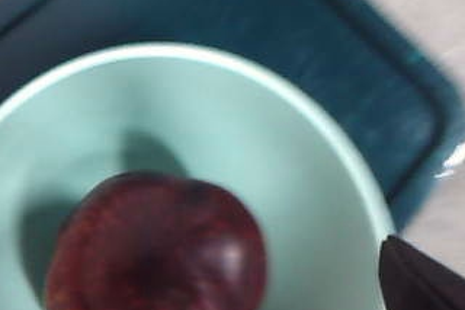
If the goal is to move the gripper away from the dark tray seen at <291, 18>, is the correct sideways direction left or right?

Left.

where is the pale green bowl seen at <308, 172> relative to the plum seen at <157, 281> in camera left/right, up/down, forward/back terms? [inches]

Right by 1.8 in, up by 1.0 in, forward by 1.3 in.

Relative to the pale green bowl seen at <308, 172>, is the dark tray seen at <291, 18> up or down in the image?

Up.

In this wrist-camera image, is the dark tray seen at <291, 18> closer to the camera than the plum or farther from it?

Farther.

